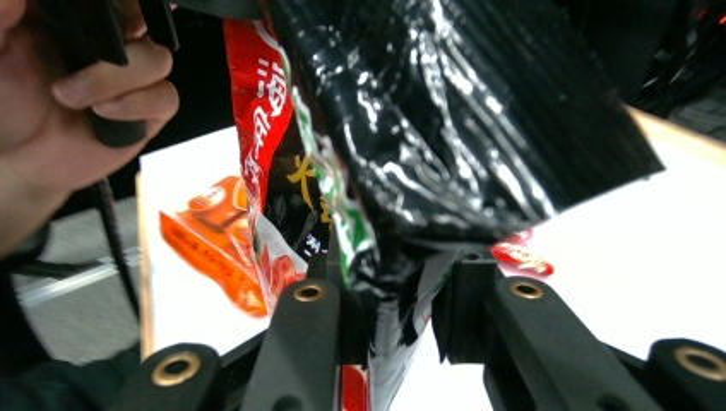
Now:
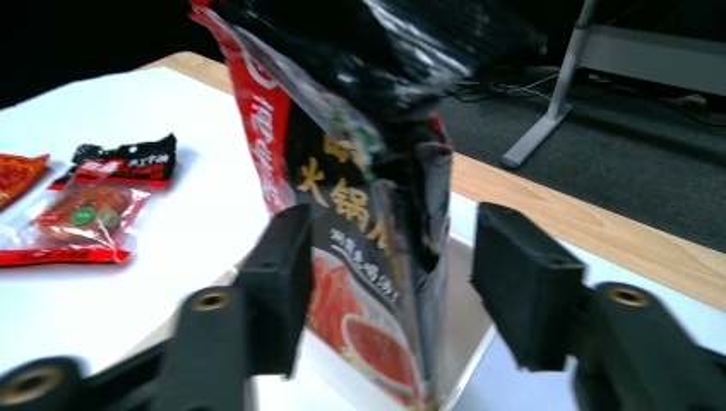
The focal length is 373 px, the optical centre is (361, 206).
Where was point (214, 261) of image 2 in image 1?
[658, 303]
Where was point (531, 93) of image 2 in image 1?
out of view
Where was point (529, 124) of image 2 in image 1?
out of view
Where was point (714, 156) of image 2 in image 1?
out of view
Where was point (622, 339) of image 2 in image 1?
on the gripper
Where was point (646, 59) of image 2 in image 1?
out of view
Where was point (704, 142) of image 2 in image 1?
out of view
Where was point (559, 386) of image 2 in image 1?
out of view
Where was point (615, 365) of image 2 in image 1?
on the gripper
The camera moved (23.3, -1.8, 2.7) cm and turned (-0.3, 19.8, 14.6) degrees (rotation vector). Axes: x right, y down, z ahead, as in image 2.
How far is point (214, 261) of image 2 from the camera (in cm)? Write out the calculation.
In image 1: (658, 303)
Lens distortion: small
Corrected for the turn = (658, 303) rotated by (0.3, -19.8, -14.6) degrees = (499, 234)
Shift in x = 499 - 214 = 285 px
Pixels from centre = 499 - 361 = 138 px
Depth = (focal length × move right - pixels from centre × move ahead) / shift = (373 × 23.3 - 138 × 2.7) / 285 = (8690.9 - 372.6) / 285 = 8318.3 / 285 = 29.2 cm
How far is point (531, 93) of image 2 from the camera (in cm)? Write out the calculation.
In image 1: out of view, so can't triangulate
Depth by eye ≈ 171.4 cm
